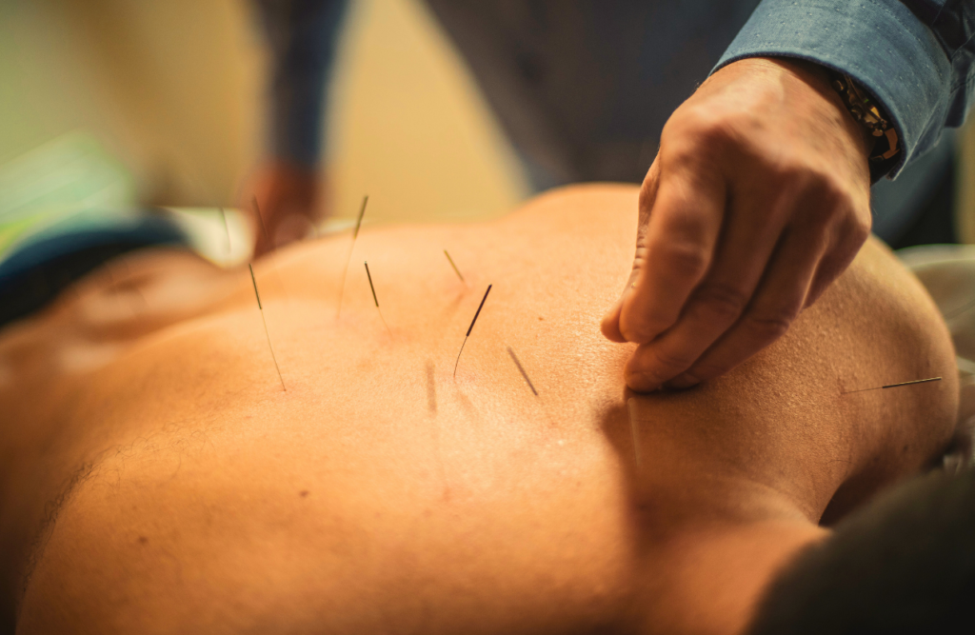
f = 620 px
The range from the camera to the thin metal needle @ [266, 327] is 25.1 centimetres.
